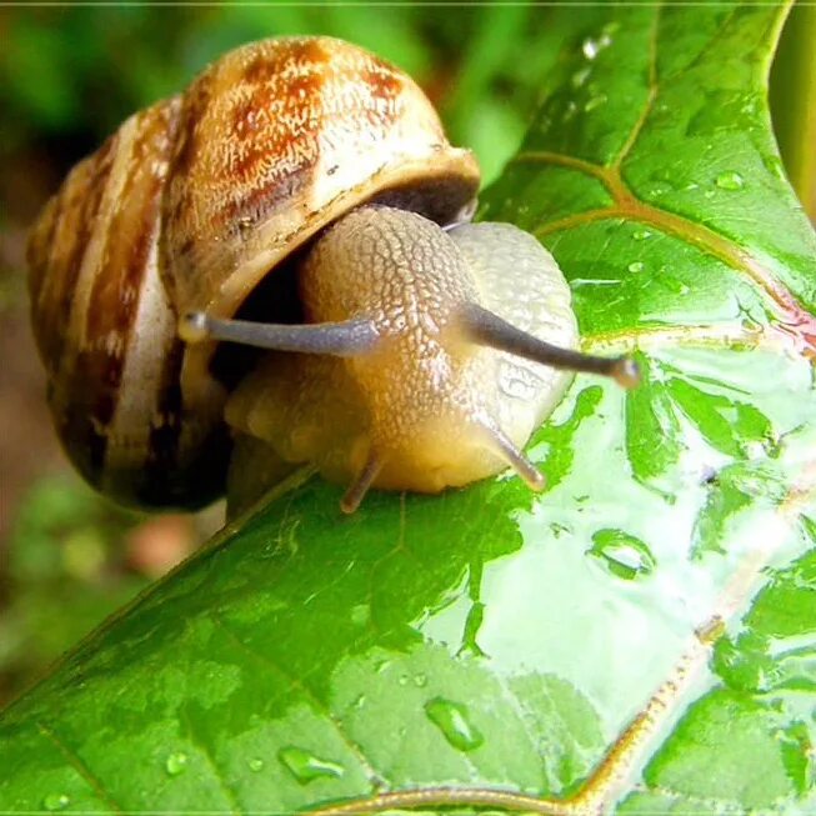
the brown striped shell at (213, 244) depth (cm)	10
